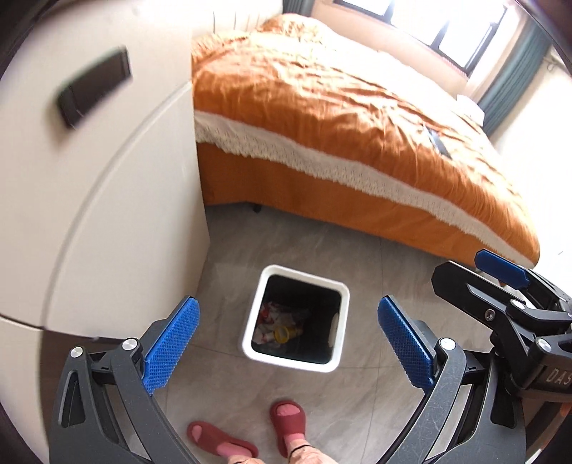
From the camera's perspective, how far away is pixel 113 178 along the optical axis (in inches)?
5.93

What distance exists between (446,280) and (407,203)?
599 millimetres

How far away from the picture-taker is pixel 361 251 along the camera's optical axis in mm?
917

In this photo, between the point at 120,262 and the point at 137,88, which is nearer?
the point at 137,88

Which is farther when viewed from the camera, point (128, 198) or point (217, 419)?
point (217, 419)

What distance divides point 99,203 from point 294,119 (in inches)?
16.72

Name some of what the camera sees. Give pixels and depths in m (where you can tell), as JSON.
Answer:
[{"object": "orange cover", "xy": [340, 125], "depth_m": 0.455}, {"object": "yellow bottle", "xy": [286, 334], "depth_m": 0.646}, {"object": "white square trash bin", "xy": [250, 342]}, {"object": "white bedside cabinet", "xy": [107, 213], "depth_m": 0.153}]

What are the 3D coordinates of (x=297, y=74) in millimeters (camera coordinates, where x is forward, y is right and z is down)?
(504, 32, -474)

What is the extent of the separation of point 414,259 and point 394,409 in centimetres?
71.8

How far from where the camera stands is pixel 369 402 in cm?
62.9

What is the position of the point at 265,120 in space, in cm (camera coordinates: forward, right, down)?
(44.1, -4.7, -26.5)

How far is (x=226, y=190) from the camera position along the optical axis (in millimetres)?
665

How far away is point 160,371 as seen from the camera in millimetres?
63

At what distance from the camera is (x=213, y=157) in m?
0.531

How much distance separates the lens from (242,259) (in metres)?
0.788

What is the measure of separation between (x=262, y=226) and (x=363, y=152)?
504mm

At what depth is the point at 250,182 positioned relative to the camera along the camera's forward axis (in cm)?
62.6
